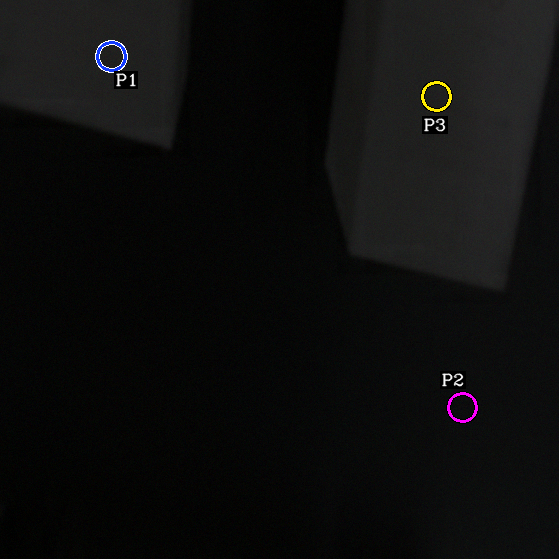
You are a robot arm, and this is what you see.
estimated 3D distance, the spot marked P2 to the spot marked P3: 6.7 cm
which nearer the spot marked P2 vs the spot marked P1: The spot marked P1
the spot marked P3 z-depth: 10.0 cm
